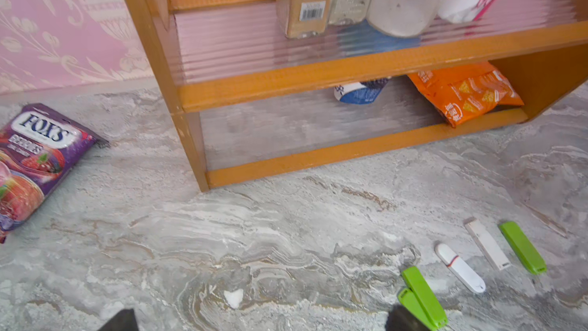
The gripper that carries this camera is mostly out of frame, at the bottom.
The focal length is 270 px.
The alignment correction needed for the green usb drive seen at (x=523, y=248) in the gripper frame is 311 mm right and 134 mm down.
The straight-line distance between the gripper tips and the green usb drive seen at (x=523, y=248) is 384 mm.
